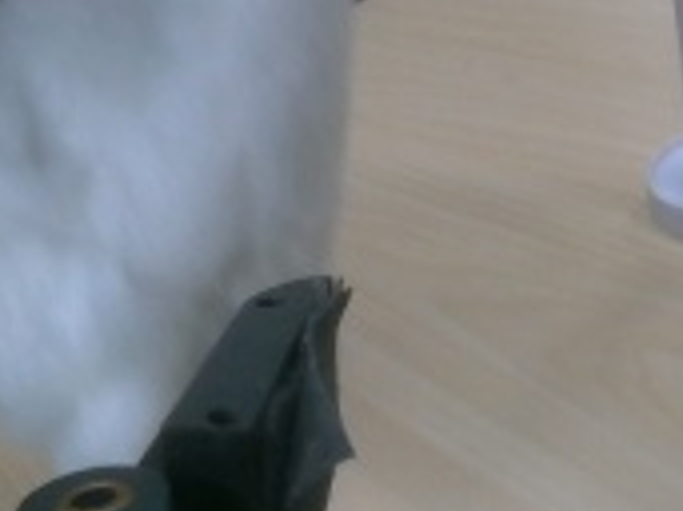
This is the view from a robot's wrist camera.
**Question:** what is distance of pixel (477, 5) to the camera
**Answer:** 0.553 meters

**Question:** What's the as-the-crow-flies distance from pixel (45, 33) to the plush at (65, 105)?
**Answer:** 0.014 meters

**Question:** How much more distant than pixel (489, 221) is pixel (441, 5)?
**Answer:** 0.195 meters

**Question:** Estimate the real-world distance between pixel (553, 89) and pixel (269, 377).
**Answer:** 0.392 meters

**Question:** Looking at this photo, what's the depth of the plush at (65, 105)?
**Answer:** 0.173 meters

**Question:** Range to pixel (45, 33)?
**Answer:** 0.172 meters

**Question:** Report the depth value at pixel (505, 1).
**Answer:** 0.542 meters

